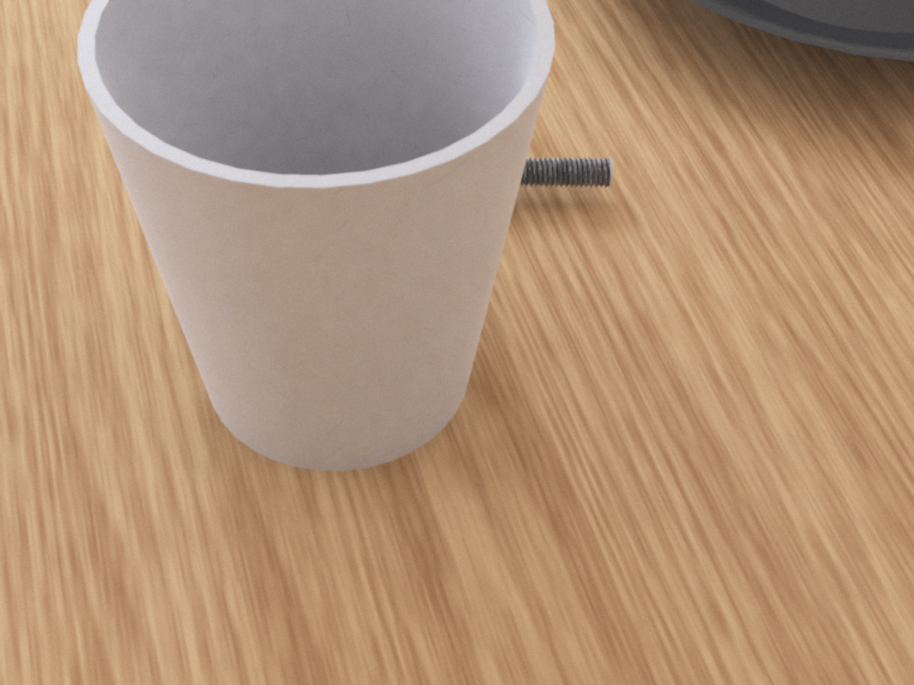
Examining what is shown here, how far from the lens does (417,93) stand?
308 millimetres

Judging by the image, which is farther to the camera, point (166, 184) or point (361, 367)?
point (361, 367)

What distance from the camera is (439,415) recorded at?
0.311m

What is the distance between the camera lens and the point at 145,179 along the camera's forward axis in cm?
24.6

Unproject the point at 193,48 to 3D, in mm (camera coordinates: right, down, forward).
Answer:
(-54, -60, 292)

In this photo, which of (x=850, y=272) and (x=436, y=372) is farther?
(x=850, y=272)

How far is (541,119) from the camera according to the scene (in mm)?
391

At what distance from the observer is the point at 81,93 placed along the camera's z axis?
1.292 ft

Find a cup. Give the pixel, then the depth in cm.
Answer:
(330,264), 24.8 cm

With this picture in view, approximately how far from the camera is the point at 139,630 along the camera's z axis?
0.282m

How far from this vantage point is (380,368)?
27.9cm

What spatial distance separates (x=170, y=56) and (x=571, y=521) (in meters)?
0.126

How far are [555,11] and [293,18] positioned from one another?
14.2cm

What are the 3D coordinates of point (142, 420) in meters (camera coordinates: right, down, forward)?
(-0.070, 0.017, 0.318)

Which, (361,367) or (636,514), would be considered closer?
(361,367)

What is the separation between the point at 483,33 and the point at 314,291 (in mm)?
69

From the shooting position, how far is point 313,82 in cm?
31.1

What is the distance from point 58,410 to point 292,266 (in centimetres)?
9.7
